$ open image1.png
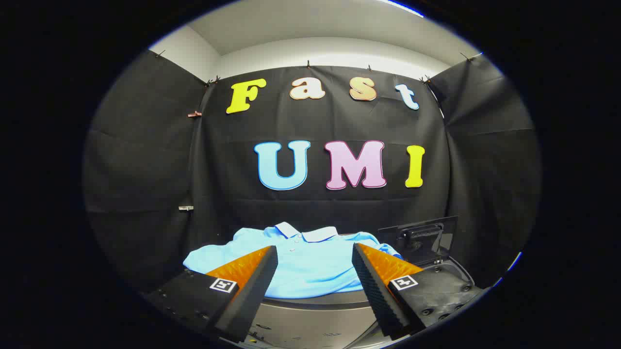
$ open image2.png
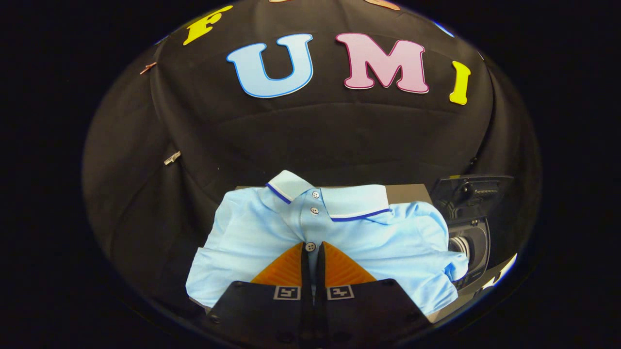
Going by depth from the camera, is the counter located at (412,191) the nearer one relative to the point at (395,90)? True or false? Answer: true
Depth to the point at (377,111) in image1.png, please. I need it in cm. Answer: 89.3 cm
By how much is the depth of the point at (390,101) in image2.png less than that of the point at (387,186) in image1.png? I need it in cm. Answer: 37.9 cm
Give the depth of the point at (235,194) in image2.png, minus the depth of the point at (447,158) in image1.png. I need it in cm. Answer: -58.9 cm
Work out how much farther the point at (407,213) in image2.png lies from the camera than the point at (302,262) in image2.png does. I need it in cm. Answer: 9.0 cm
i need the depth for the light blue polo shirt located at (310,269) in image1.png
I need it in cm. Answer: 23.2 cm
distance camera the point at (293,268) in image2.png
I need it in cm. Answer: 9.3 cm
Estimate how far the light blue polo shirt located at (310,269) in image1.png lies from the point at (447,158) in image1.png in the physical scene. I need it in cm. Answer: 122.4 cm
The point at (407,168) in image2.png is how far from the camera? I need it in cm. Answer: 76.7 cm
